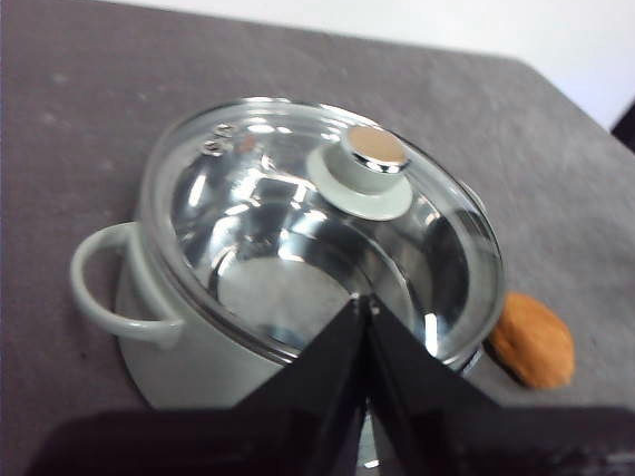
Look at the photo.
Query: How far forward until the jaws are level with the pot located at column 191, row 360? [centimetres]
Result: 10.5 centimetres.
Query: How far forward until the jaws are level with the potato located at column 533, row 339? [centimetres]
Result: 25.6 centimetres.
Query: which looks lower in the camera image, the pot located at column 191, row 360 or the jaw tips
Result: The pot located at column 191, row 360.
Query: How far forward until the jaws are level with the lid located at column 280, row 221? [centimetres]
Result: 27.5 centimetres.
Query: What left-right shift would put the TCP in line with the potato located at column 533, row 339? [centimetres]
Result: Right: 14.5 centimetres.
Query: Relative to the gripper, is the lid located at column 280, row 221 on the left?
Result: Yes.
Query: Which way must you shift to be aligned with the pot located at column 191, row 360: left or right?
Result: Left.
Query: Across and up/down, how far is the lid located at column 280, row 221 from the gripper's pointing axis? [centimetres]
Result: Left: 7.0 centimetres; down: 8.5 centimetres.
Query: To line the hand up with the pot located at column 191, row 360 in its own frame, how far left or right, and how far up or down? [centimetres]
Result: Left: 9.0 centimetres; down: 9.4 centimetres.
